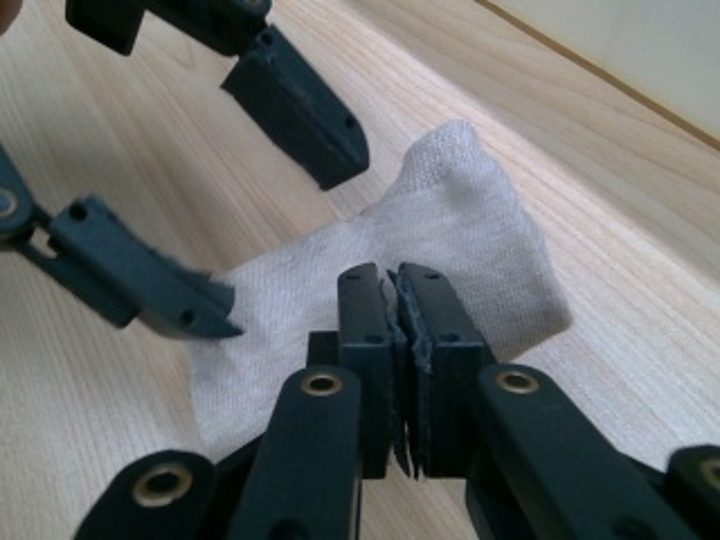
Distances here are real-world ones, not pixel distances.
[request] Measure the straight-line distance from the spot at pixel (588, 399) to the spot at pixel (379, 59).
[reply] 149 millimetres
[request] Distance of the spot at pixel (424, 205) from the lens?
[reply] 97 millimetres
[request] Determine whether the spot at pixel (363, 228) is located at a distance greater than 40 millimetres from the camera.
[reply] yes
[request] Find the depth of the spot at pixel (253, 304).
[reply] 102 millimetres
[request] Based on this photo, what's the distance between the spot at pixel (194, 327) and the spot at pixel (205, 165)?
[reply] 102 millimetres
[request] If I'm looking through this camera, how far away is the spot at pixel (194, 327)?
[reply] 93 millimetres
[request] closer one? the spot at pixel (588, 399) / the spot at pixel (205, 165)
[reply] the spot at pixel (588, 399)
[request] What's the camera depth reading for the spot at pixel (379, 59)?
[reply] 200 millimetres
